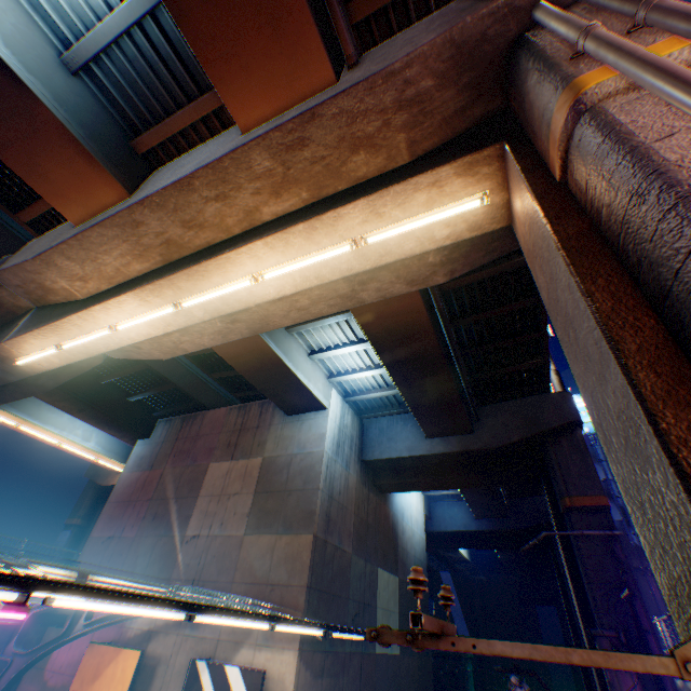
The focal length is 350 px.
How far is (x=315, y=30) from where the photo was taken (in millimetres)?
5609

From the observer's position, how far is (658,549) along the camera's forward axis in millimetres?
2621

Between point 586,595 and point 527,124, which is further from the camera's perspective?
point 586,595

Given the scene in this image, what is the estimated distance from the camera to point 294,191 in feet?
22.4

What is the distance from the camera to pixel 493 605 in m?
47.0

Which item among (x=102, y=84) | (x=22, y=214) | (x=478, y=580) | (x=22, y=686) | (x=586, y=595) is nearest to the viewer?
(x=102, y=84)

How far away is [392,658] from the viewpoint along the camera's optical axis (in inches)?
607

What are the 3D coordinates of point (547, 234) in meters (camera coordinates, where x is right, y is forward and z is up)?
(2.19, 3.74, 1.20)

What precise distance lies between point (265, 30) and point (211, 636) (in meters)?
15.9

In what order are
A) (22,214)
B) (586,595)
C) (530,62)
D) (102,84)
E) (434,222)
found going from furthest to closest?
(586,595)
(22,214)
(102,84)
(434,222)
(530,62)

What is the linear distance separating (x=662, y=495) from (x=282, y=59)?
7.63 m

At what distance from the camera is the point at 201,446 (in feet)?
55.8

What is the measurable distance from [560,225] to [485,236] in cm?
406

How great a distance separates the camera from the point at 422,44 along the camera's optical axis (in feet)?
17.0

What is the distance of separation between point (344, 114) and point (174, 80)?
4608mm

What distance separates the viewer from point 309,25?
18.3 ft

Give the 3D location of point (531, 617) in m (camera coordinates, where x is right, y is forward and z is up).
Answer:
(27.93, 51.81, -40.72)

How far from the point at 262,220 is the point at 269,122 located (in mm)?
1798

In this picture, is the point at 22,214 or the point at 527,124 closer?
the point at 527,124

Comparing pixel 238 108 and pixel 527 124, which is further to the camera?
pixel 238 108

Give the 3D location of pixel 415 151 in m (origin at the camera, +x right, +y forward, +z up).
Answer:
(1.24, 6.14, 3.44)

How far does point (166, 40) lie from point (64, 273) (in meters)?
6.06

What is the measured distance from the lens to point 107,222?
7.75 meters
